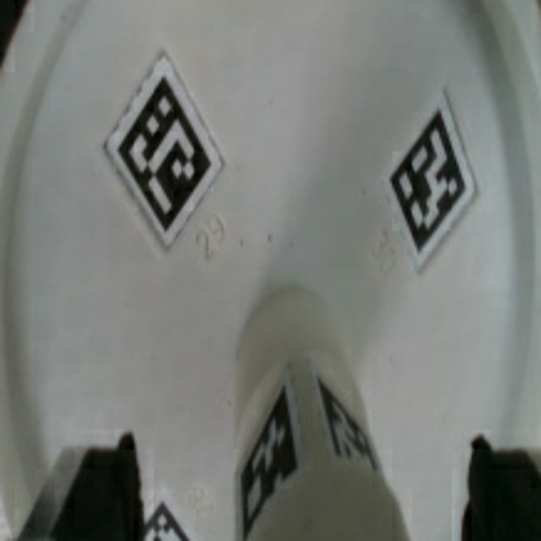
Say whether the cylinder @ 306,428 is located less than 200 millimetres from the camera that shot this. Answer yes or no.
=> Yes
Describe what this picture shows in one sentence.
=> A pale round surface with black-and-white square markers on it and a pale post with similar markers sticking up from it, with dark gripper fingers at the bottom corners.
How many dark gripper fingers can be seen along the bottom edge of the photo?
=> Two.
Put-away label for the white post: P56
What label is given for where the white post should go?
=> The white post should go to P56.
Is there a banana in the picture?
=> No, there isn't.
